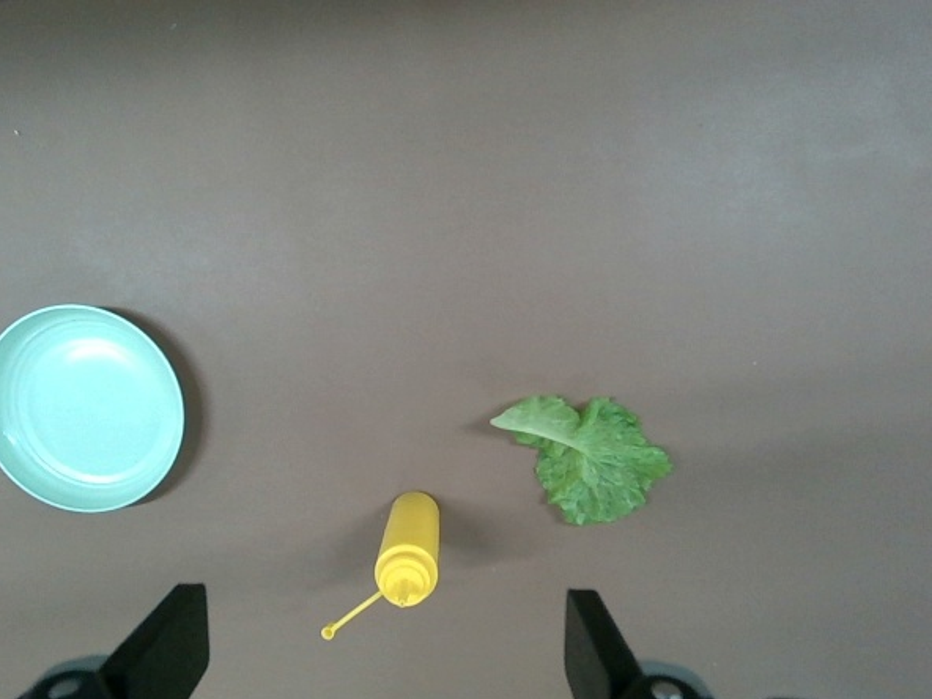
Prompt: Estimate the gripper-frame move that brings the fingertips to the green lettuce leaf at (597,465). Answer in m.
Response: 0.167 metres right, 0.064 metres down, 0.391 metres forward

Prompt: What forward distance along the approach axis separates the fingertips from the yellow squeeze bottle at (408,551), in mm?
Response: About 280 millimetres

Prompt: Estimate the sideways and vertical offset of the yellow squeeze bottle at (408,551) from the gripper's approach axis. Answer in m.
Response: 0.004 metres left, 0.101 metres down

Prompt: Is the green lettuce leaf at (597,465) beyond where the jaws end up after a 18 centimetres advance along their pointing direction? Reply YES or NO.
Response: YES

